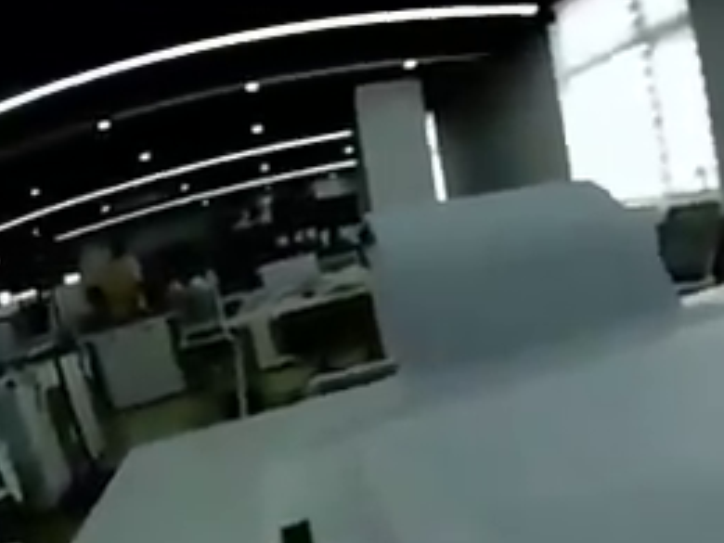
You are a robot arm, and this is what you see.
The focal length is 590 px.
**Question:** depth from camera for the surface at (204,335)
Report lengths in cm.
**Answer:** 478.9 centimetres

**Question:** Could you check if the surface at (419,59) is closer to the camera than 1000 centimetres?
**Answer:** Yes

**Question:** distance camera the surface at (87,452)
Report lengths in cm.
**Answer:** 310.1 centimetres

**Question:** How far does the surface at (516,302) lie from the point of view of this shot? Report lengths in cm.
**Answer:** 40.3 centimetres

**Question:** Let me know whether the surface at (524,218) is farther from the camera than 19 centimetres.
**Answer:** Yes

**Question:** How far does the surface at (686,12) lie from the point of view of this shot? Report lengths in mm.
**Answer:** 2908 millimetres

